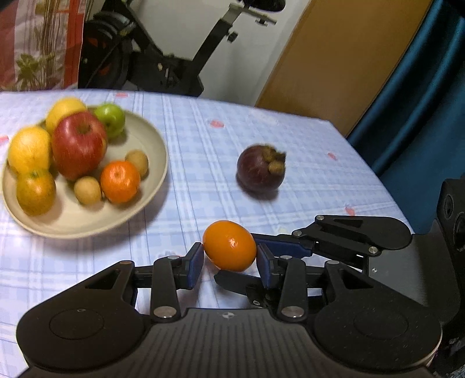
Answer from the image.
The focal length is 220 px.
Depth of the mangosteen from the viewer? 236 millimeters
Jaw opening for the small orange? 41 millimeters
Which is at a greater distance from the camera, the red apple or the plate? the plate
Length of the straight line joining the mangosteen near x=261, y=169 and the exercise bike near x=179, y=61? 861 millimeters
